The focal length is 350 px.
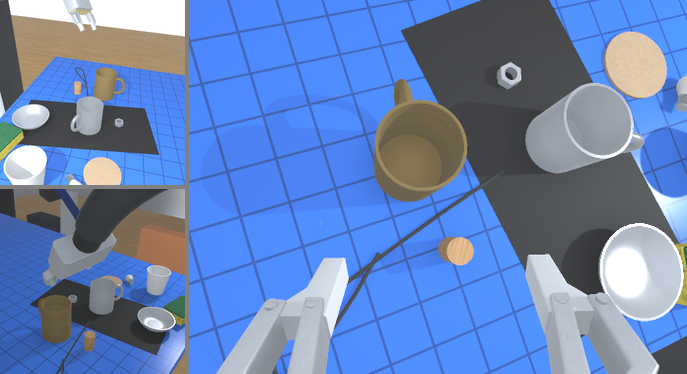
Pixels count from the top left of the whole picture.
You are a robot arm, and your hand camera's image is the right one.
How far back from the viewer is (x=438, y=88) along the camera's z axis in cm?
41.7

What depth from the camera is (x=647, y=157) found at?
0.46m

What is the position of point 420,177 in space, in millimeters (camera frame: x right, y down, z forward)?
(-20, -11, 395)

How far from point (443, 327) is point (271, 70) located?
1.120ft

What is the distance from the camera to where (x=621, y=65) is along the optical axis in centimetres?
46.8

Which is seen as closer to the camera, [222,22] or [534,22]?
[222,22]

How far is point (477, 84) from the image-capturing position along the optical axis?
1.403ft

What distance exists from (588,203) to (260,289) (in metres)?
0.39

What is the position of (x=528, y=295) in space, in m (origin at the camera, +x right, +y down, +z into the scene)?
(0.106, 0.126, 0.405)

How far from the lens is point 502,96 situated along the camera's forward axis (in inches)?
17.00

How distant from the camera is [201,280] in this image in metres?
0.34

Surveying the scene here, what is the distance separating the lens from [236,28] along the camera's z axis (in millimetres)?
383

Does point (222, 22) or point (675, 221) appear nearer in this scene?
point (222, 22)

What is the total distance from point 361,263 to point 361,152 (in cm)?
12.3

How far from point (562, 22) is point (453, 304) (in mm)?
388

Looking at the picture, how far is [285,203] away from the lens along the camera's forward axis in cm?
36.8

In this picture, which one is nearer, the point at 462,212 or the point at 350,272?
the point at 350,272
